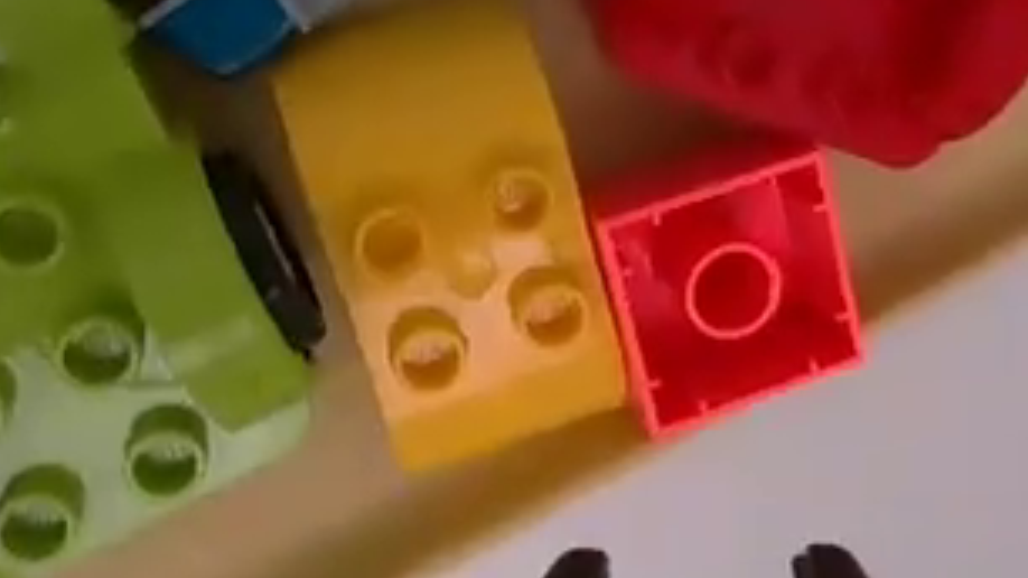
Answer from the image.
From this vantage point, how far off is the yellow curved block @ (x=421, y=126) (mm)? 162 millimetres
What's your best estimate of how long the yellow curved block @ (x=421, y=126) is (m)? 0.058 metres
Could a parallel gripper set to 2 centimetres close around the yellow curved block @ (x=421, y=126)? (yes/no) No
